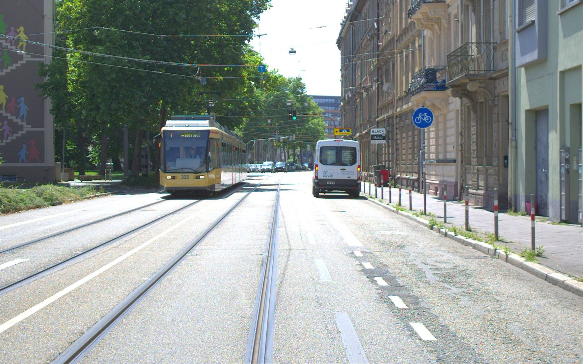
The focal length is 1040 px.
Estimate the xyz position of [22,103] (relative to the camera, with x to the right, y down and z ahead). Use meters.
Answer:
(-16.18, -4.52, 62.94)

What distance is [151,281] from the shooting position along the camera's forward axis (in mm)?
13412

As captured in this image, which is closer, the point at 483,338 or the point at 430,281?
the point at 483,338

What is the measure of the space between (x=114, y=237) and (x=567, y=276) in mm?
9986

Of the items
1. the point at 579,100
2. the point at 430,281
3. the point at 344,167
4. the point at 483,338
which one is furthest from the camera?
the point at 344,167

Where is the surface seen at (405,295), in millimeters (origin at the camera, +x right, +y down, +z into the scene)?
(1382, 1390, 12439)

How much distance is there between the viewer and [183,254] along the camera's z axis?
57.3 ft

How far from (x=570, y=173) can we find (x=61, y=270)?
13.7 meters

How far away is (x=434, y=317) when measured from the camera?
35.0 ft

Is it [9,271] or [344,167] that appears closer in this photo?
[9,271]

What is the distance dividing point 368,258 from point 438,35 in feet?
98.8

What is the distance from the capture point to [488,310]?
11291 millimetres

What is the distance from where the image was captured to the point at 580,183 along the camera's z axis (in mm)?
23869

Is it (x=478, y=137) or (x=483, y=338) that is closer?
(x=483, y=338)

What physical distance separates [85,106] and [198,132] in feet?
57.4

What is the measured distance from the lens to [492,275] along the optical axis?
14.8m

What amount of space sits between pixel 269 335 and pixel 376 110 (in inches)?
2760

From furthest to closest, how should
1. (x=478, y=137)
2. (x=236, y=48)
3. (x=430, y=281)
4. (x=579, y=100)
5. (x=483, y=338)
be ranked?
(x=236, y=48)
(x=478, y=137)
(x=579, y=100)
(x=430, y=281)
(x=483, y=338)

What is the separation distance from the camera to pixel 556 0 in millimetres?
25290

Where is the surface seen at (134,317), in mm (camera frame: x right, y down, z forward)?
(-1549, 1386, 10427)

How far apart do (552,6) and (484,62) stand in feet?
31.2

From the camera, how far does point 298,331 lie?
9451mm

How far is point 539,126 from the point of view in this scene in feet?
90.9
